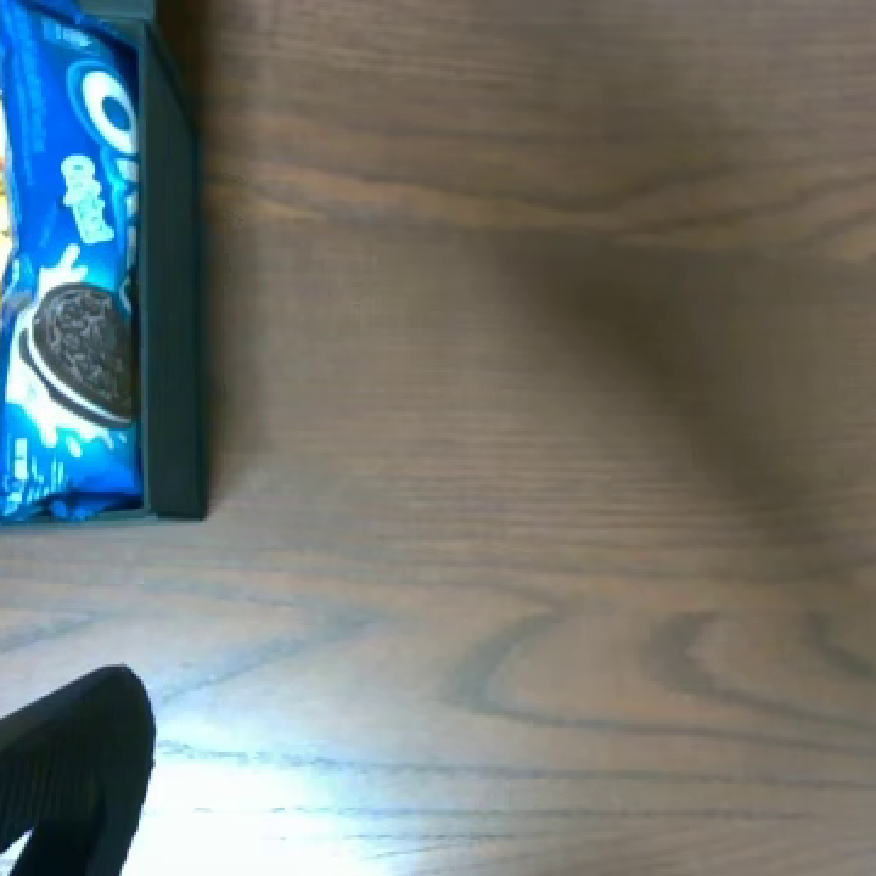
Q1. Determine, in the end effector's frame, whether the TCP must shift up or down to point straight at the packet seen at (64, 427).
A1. down

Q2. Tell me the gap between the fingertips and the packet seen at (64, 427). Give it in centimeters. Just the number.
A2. 20.7

